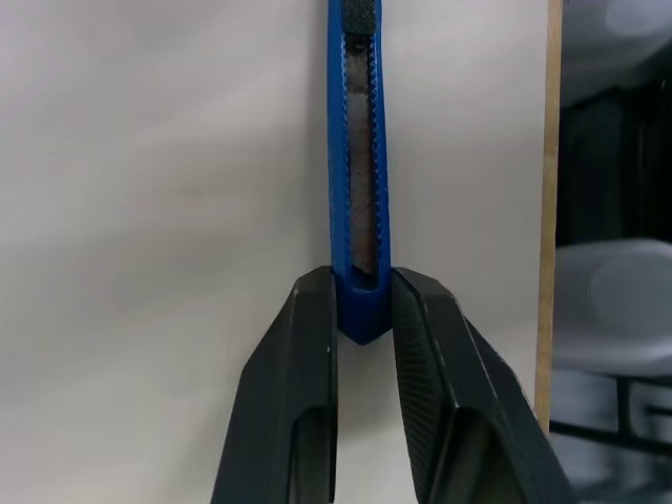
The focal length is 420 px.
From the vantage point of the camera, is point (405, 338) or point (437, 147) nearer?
point (405, 338)

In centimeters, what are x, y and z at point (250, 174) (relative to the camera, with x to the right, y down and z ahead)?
(-2.1, -2.0, 10.2)

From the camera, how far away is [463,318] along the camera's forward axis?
0.071 m

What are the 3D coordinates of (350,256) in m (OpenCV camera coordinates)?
(0.003, 0.001, 0.096)

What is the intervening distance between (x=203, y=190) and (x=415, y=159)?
55mm

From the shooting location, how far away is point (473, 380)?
2.41 inches

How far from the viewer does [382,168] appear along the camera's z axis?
0.336ft

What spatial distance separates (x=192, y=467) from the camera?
3.39 inches

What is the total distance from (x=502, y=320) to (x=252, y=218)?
0.222 ft

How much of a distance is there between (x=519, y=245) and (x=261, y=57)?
0.086 metres

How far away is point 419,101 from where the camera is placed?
0.114 metres

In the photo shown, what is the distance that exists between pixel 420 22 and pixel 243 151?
66mm

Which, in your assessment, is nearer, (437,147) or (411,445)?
(411,445)

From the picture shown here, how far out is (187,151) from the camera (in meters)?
0.102

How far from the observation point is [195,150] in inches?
4.04

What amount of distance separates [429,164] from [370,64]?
0.030 metres

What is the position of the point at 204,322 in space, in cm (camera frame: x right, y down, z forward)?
(-3.0, 1.6, 9.3)

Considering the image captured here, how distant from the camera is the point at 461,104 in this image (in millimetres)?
117

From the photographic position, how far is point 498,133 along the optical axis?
117mm

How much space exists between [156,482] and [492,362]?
72mm
